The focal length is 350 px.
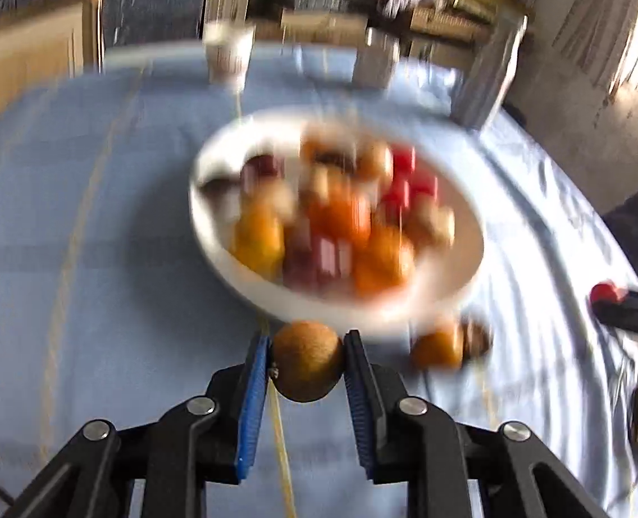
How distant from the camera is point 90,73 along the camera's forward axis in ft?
1.44

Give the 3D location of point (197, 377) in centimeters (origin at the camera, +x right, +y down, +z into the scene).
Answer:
(-7.7, 7.6, 20.2)

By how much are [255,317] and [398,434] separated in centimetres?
17.5

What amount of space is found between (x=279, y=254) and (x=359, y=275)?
56mm

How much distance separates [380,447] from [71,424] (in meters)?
0.20

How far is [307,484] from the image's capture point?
0.17 m

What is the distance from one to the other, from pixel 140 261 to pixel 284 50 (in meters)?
0.49

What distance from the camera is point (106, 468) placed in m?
0.05

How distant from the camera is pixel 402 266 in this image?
0.23m

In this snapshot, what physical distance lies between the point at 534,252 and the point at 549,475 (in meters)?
0.35

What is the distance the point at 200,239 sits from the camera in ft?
0.73

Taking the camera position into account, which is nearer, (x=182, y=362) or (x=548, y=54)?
(x=182, y=362)

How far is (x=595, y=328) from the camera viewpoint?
27.8 centimetres

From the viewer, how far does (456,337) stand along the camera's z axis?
0.22m

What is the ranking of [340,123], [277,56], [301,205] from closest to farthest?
1. [301,205]
2. [340,123]
3. [277,56]

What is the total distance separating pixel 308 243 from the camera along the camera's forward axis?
0.23 m

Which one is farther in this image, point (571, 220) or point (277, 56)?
point (277, 56)

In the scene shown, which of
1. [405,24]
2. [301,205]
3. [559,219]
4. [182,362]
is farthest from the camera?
[405,24]

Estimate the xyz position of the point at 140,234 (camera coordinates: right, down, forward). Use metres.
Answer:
(-0.149, -0.020, 0.260)

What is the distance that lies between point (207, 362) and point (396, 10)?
1.35 m

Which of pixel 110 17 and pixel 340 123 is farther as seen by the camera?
pixel 110 17

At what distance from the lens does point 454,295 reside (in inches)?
9.50

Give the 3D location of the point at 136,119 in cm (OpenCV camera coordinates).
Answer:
(-22.7, -17.6, 36.5)
